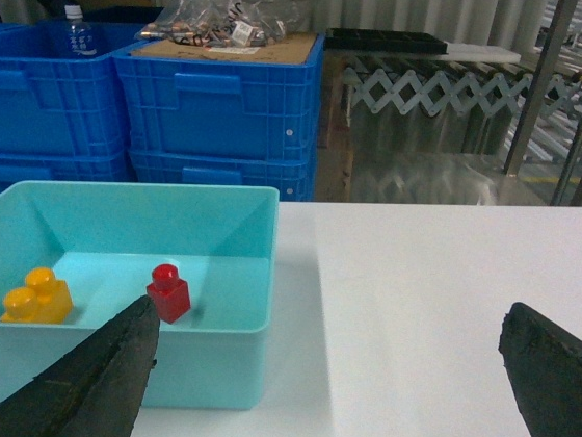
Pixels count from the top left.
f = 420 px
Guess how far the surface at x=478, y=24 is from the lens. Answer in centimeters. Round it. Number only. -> 201
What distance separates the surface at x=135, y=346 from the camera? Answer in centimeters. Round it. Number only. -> 9
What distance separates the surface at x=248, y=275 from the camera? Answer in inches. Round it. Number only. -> 20
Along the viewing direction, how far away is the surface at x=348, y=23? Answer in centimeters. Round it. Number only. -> 201
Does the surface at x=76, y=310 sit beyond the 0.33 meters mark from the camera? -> Yes
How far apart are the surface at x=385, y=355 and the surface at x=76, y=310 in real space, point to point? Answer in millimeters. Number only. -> 320
